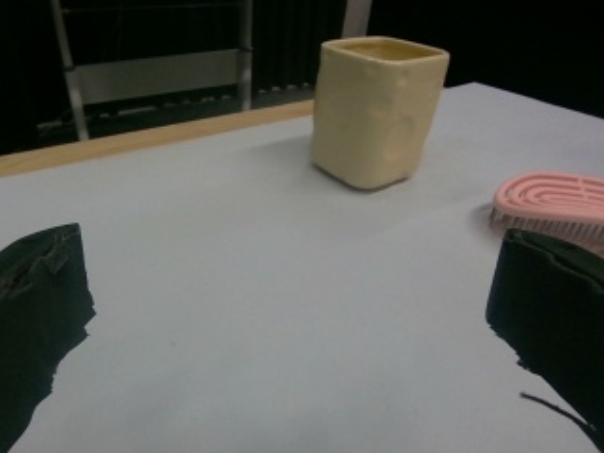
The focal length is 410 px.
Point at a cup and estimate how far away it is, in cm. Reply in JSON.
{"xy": [376, 108], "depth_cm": 31.3}
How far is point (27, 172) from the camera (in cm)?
40.6
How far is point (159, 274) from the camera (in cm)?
26.7
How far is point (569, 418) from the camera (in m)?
0.194
